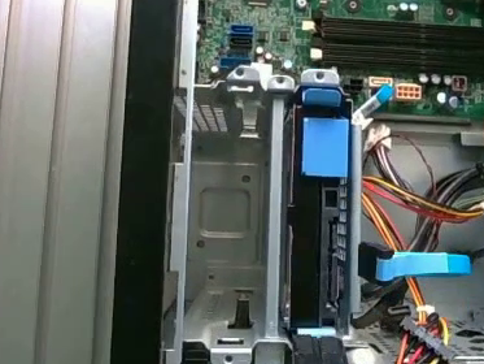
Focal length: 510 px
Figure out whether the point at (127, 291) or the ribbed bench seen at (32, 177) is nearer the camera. point at (127, 291)
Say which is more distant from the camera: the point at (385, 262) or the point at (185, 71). point at (185, 71)
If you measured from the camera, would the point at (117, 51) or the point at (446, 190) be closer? point at (446, 190)
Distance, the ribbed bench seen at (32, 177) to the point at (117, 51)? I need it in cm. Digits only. 11.1
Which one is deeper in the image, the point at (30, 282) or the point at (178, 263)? point at (30, 282)
